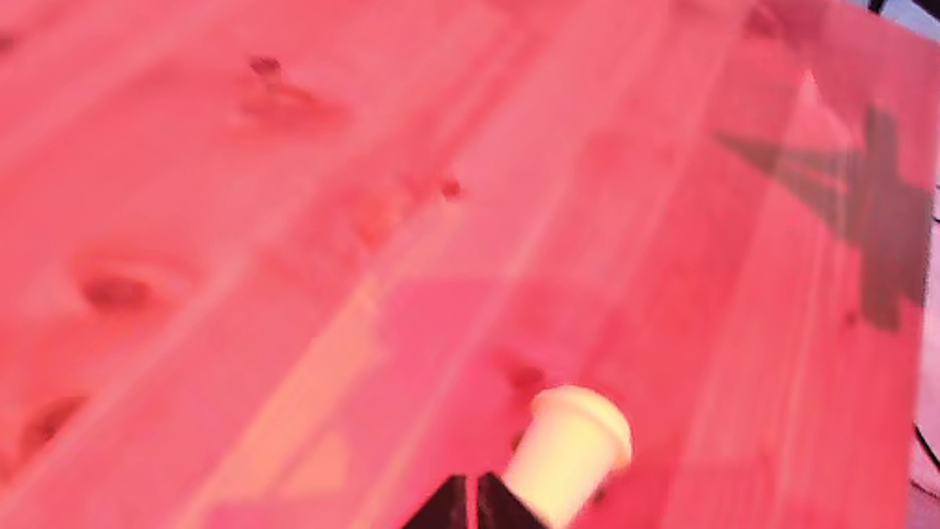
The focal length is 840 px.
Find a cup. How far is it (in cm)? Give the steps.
Location: (576, 442)
Endpoints: (533, 420), (600, 484)
Apparent size = √((600 - 533)² + (484 - 420)²) = 93 px
Actual size ≈ 3.0 cm
Distance = focal length · actual size / apparent size = 840 · 3.0 / 93 = 27.1 cm
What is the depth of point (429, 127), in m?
0.40
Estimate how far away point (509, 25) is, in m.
0.47
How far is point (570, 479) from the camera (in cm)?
26.5
